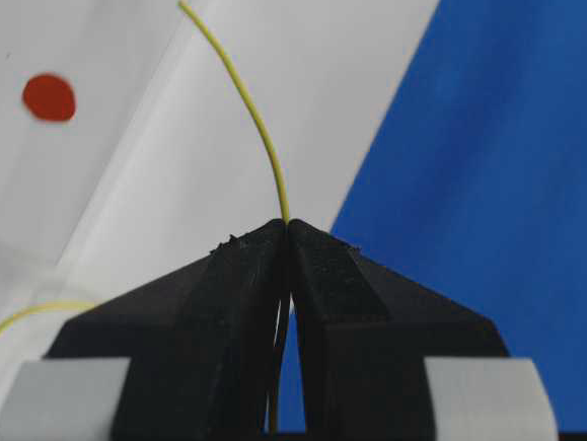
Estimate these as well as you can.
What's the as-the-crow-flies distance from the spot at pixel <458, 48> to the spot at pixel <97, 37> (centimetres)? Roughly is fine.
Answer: 15
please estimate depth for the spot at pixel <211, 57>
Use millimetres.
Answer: 238
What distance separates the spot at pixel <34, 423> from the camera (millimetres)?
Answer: 63
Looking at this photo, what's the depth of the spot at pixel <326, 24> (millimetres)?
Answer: 251
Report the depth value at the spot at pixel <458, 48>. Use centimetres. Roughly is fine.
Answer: 27
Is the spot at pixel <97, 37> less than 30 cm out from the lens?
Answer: Yes
